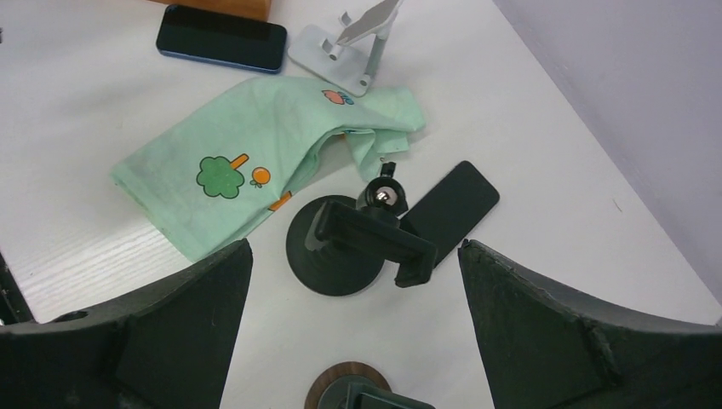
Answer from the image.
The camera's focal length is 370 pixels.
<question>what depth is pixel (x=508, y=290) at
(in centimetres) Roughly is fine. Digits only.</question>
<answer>10</answer>
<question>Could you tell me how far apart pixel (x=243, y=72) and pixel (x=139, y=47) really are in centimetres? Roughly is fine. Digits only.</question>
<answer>12</answer>
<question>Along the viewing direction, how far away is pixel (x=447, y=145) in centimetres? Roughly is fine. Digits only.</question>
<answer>49</answer>
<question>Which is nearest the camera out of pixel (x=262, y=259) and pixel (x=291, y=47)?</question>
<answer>pixel (x=262, y=259)</answer>
